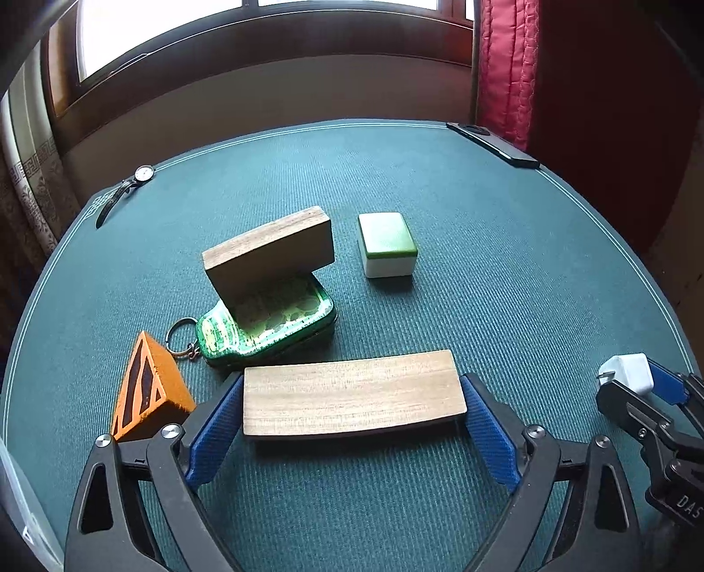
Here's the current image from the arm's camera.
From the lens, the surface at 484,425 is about 8.1 cm away.
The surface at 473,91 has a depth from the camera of 41.7 cm.
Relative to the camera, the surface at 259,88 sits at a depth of 40.9 cm.
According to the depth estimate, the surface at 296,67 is 39.4 cm from the camera.
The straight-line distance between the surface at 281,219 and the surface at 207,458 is 10.2 cm.
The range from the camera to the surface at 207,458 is 6.7 cm.
